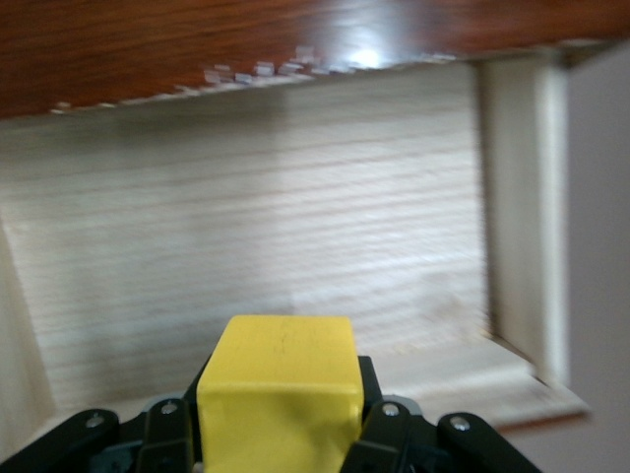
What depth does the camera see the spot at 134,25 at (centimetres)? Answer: About 14.2 cm
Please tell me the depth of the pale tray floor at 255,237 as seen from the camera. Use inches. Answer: About 9.3 in
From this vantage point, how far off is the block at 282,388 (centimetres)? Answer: About 11.4 cm
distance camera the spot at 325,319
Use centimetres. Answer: About 15.5 cm
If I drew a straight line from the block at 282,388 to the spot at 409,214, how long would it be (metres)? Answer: About 0.159 m
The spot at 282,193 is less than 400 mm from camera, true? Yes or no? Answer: Yes
